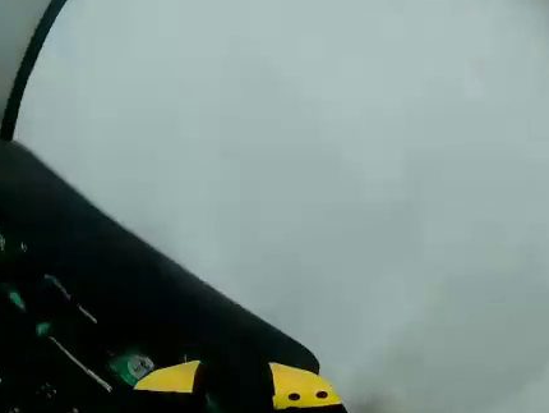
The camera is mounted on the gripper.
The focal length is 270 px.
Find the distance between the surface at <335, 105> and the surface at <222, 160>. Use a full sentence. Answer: The distance of the surface at <335, 105> from the surface at <222, 160> is about 9.3 inches.
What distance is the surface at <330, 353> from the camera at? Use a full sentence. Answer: From the lens, the surface at <330, 353> is about 20.0 inches away.
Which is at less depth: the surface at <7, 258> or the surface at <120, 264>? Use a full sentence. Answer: Between the surface at <120, 264> and the surface at <7, 258>, the nearer to the camera turns out to be the surface at <7, 258>.
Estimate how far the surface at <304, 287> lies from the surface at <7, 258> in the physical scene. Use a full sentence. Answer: Going straight from the surface at <7, 258> to the surface at <304, 287> covers 20.3 inches.
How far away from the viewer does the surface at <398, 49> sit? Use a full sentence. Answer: From the lens, the surface at <398, 49> is about 16.5 inches away.
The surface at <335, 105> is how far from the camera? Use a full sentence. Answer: The distance between the lens and the surface at <335, 105> is 18.1 inches.
